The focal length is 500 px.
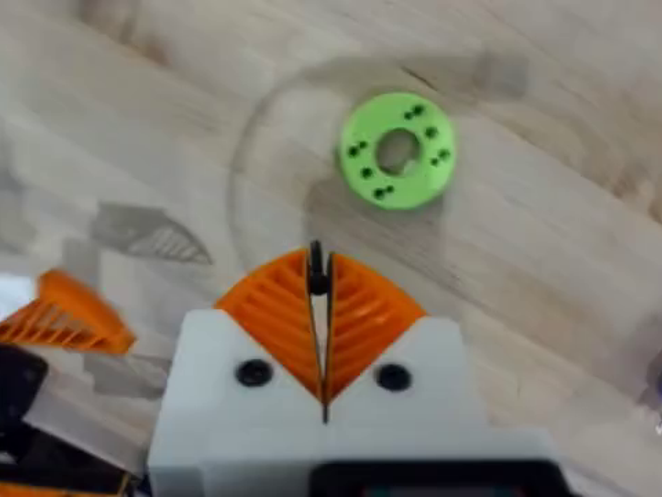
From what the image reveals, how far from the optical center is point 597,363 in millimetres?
461

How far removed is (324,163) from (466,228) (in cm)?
13.0

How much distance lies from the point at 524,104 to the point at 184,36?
0.268m

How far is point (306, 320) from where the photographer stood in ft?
0.540

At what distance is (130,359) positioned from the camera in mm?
455

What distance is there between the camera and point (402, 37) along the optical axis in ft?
1.256

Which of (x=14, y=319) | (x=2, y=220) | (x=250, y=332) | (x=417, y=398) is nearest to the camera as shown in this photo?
(x=417, y=398)

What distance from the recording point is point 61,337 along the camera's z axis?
0.854ft

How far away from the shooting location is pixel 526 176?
1.359 ft

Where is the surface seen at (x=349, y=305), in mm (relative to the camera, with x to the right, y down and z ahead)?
(6, 19, 171)

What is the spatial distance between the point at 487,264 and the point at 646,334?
0.157 m

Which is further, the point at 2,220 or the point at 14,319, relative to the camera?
the point at 2,220

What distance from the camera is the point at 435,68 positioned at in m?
0.389

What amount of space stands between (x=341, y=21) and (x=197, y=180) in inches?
6.59

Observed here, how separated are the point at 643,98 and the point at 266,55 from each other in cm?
29.3

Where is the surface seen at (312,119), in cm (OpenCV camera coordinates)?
(-1.5, -10.2, 39.9)

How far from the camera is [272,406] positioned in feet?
0.417

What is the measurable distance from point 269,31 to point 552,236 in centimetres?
28.3

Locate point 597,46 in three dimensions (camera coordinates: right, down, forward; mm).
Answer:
(201, -153, 387)

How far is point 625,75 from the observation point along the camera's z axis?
1.290 feet

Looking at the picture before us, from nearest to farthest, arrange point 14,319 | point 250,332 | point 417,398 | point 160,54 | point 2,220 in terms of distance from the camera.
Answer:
1. point 417,398
2. point 250,332
3. point 14,319
4. point 160,54
5. point 2,220

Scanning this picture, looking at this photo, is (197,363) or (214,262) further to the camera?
(214,262)
